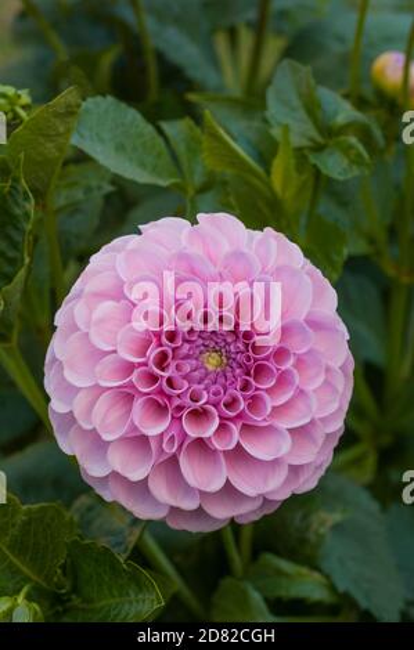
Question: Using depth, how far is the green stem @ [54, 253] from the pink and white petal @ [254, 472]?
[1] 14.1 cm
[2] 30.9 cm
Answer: 1

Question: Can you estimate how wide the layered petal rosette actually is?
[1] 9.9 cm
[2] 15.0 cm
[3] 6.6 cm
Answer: 1

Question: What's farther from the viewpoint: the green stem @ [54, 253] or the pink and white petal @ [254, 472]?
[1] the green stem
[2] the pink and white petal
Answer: 1

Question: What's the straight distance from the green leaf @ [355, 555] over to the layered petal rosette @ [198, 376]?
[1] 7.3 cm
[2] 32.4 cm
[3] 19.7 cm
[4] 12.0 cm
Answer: 3

